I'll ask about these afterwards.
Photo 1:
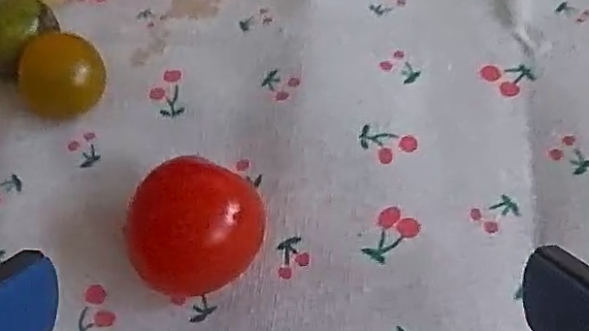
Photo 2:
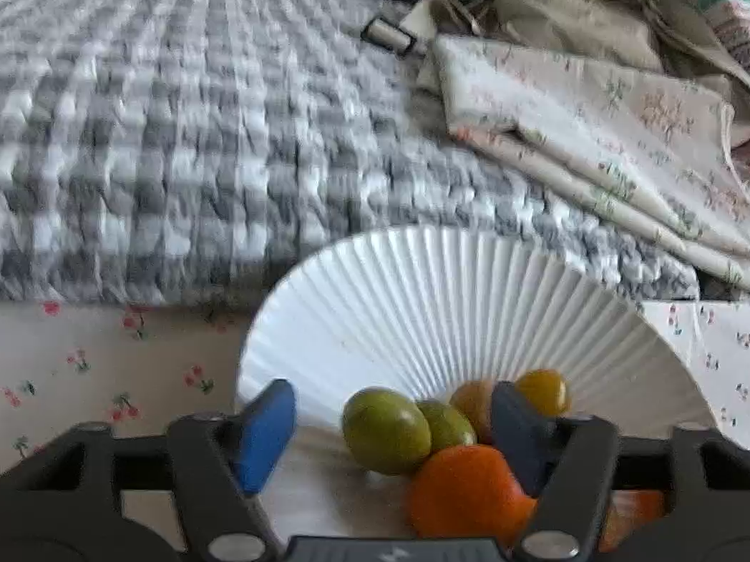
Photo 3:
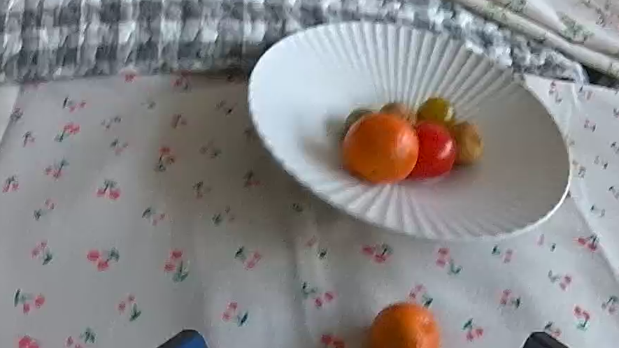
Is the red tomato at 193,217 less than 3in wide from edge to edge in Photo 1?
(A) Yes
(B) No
A

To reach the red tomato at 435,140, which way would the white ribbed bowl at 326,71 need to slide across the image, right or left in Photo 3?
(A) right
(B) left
A

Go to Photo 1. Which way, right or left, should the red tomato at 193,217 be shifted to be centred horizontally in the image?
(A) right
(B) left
A

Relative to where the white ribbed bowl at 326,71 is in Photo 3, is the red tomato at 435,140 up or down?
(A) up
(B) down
B

